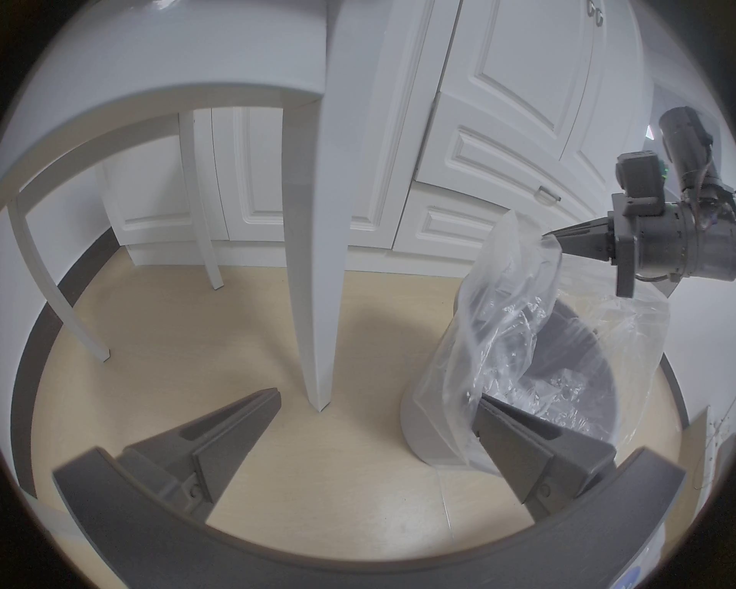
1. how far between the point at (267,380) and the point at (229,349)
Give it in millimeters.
101
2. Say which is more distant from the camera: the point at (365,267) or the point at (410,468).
point at (365,267)
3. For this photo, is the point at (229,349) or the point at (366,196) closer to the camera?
point at (229,349)
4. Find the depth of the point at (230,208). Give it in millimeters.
357
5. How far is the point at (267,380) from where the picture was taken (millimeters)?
299
